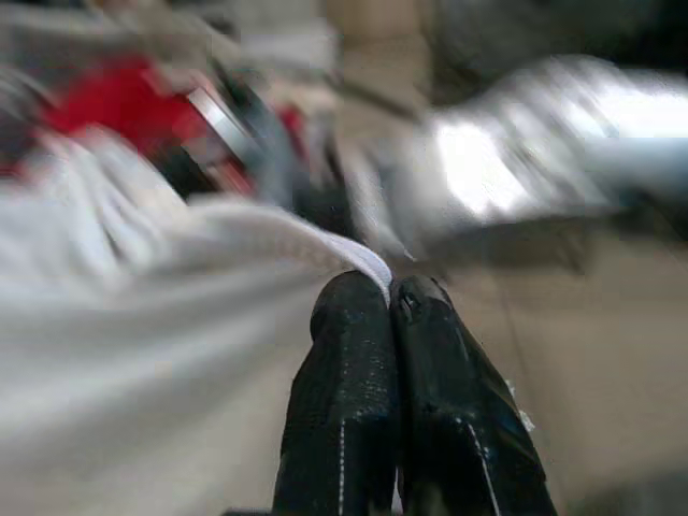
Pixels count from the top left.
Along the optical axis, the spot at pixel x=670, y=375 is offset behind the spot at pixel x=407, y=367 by 29.1 inches.
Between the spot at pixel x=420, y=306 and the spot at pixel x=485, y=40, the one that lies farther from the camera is the spot at pixel x=485, y=40.
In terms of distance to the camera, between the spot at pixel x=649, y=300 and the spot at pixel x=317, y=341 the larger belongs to the spot at pixel x=649, y=300.
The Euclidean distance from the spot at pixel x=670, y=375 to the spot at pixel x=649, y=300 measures 5.5 inches.
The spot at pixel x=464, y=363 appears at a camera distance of 2.5 inches.
